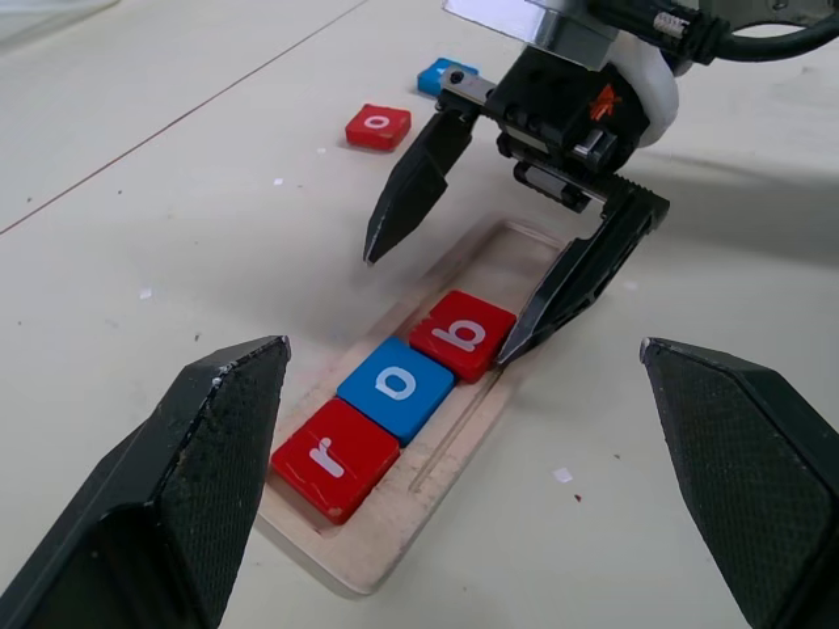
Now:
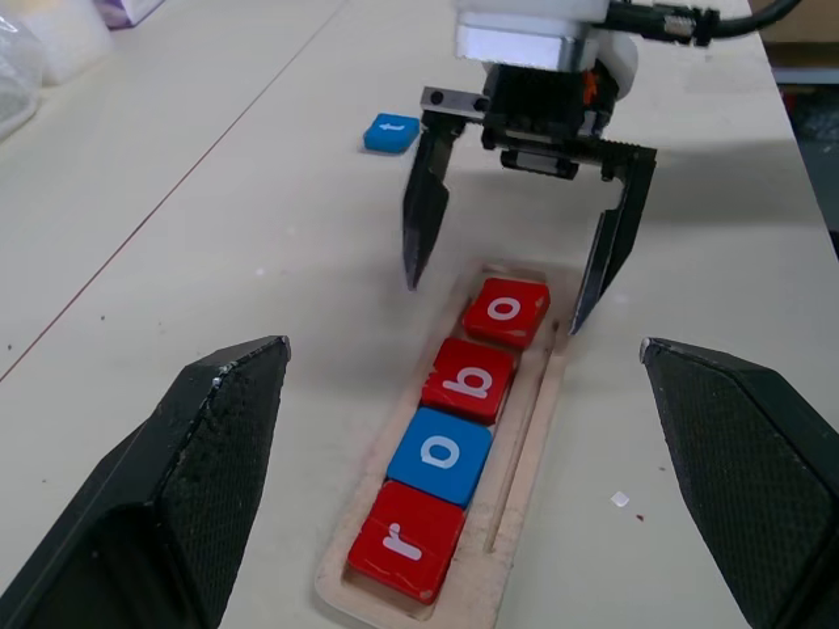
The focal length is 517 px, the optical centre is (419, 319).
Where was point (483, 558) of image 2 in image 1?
[405, 495]
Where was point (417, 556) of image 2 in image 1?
[338, 473]
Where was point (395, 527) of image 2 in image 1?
[326, 441]
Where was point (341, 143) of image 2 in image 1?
[399, 81]
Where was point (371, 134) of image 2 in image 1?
[430, 76]
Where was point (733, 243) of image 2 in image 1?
[774, 260]
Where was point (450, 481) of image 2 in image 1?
[396, 413]
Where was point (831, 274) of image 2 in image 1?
out of view
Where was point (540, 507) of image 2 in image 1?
[480, 463]
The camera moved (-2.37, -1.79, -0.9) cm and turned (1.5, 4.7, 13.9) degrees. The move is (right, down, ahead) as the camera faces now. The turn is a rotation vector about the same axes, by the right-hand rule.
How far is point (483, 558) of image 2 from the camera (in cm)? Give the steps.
Match in image 1: (405, 495)
Lens distortion: small
Corrected for the turn = (405, 495) rotated by (-1.5, -4.7, -13.9) degrees = (407, 514)
Shift in x = 407 - 483 = -76 px
Pixels from centre = 407 - 419 = -12 px
Depth = (focal length * move right - pixels from centre * move ahead) / shift = (517 * (-2.37) - (-12) * (-0.9)) / (-76) = (-1225.29 - 10.8) / (-76) = -1236.09 / (-76) = 16.3 cm
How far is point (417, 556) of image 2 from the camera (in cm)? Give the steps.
Match in image 1: (338, 473)
Lens distortion: small
Corrected for the turn = (338, 473) rotated by (-1.5, -4.7, -13.9) degrees = (336, 510)
Shift in x = 336 - 417 = -81 px
Pixels from centre = 336 - 419 = -83 px
Depth = (focal length * move right - pixels from centre * move ahead) / shift = (517 * (-2.37) - (-83) * (-0.9)) / (-81) = (-1225.29 - 74.7) / (-81) = -1299.99 / (-81) = 16.0 cm
